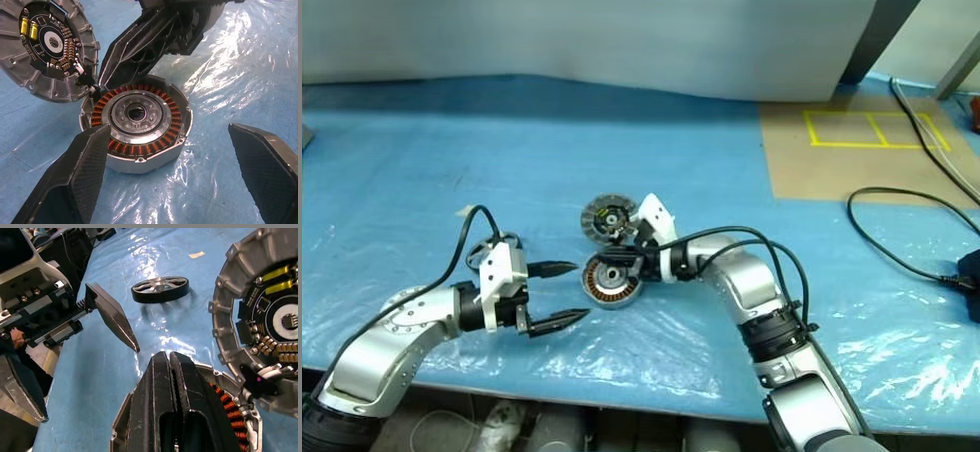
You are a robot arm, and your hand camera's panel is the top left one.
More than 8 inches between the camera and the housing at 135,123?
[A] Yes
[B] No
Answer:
[B] No
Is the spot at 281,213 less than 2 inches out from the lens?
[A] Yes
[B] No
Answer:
[B] No
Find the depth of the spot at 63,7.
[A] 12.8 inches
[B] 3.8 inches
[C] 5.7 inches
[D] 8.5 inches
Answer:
[C] 5.7 inches
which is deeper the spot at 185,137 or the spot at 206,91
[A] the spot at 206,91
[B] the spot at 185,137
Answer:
[A] the spot at 206,91
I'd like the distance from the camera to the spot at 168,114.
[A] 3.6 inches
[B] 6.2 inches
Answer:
[B] 6.2 inches
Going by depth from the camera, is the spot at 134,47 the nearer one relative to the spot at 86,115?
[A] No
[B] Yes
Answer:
[B] Yes
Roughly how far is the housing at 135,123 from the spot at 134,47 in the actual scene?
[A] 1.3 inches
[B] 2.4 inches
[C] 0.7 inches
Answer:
[B] 2.4 inches
